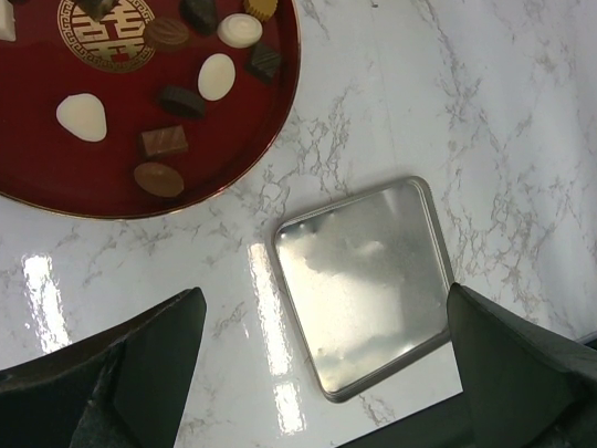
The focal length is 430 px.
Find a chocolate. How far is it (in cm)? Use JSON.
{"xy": [197, 6], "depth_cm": 34.7}
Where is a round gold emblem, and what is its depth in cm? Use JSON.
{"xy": [112, 44], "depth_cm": 33.4}
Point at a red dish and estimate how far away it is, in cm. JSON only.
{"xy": [23, 157], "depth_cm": 31.0}
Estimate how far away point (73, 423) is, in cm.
7.6
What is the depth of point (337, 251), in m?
0.426
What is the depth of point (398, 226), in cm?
45.7
